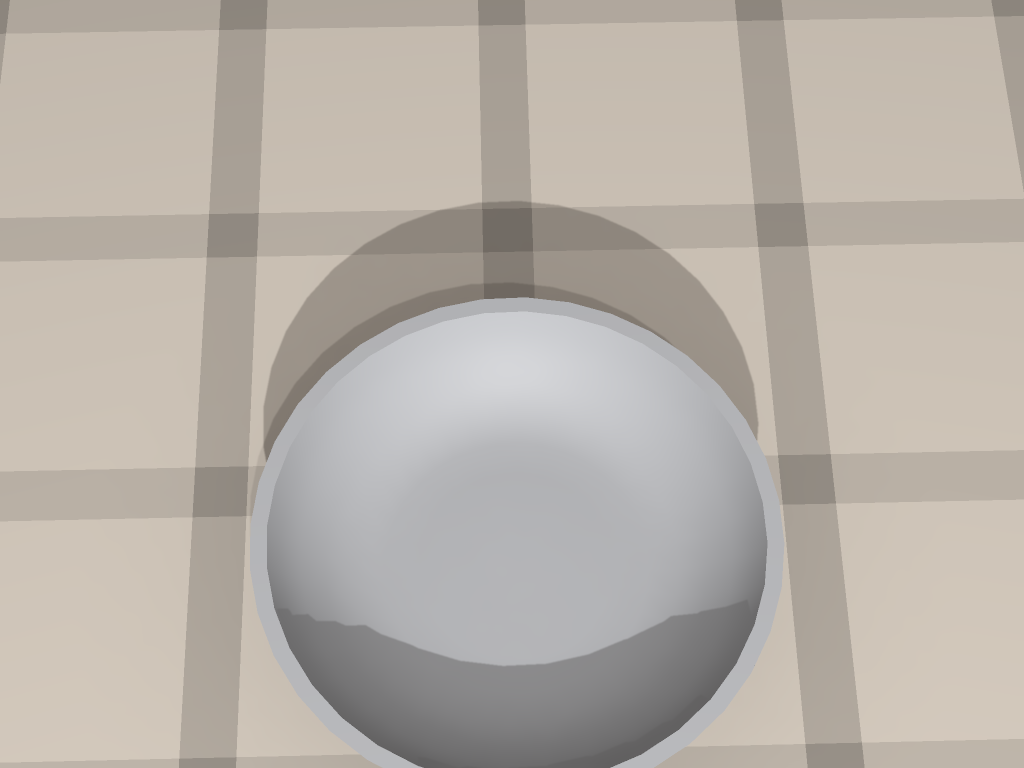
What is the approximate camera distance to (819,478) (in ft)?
1.124

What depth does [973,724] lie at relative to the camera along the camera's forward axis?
0.322 meters

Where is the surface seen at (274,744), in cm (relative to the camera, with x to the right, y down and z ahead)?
(-4.3, 6.5, 32.0)

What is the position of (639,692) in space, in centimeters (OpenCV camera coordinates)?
(2.3, 5.5, 31.7)

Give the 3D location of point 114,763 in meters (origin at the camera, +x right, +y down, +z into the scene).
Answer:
(-0.072, 0.068, 0.319)

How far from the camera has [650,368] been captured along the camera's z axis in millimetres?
334

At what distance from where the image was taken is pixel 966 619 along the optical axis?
33.1cm

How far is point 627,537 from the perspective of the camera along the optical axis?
333mm

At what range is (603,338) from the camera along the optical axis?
33.5cm

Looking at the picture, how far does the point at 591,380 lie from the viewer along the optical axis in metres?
0.339

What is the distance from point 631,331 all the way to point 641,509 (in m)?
0.034

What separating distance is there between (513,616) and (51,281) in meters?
0.119

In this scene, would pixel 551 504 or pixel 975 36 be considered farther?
pixel 975 36

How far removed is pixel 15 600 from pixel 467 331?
0.099 meters

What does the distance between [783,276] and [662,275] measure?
0.025 meters

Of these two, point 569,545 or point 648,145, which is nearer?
point 569,545

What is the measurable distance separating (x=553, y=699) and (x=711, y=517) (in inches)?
1.76

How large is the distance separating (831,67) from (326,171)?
111 mm

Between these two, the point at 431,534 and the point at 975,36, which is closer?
the point at 431,534

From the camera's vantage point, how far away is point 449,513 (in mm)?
335

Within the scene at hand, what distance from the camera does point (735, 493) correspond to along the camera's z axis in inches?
12.80
